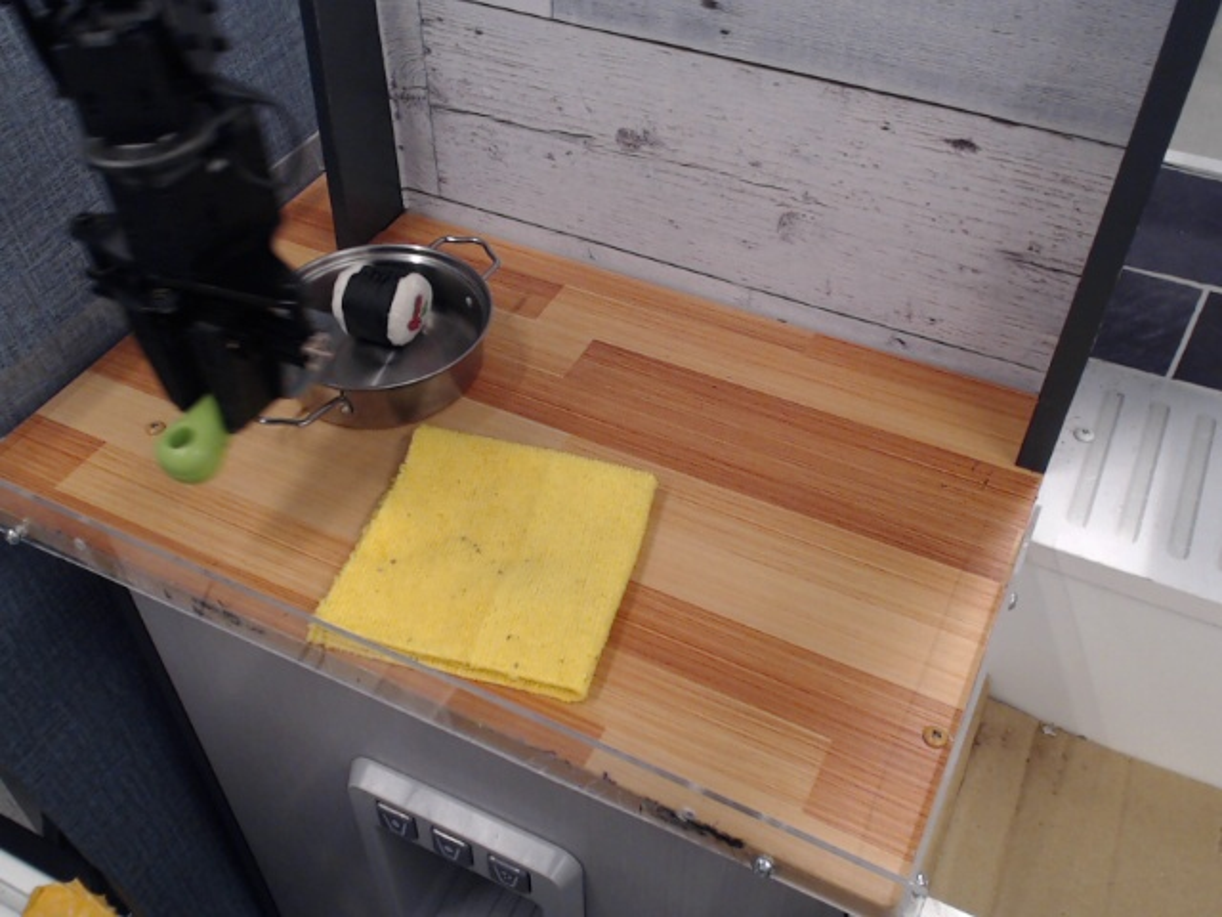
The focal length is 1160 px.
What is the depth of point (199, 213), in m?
0.370
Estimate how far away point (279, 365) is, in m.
0.419
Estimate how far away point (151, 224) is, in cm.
36.8
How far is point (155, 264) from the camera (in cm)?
38.1
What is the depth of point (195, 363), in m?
0.426
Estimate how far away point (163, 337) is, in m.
0.407
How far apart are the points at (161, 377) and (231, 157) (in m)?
0.090
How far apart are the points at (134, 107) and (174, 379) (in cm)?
10.9
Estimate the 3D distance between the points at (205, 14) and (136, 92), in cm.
3.5
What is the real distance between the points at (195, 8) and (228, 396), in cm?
12.7
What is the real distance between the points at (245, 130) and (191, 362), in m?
0.092
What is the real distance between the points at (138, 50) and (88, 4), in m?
0.033
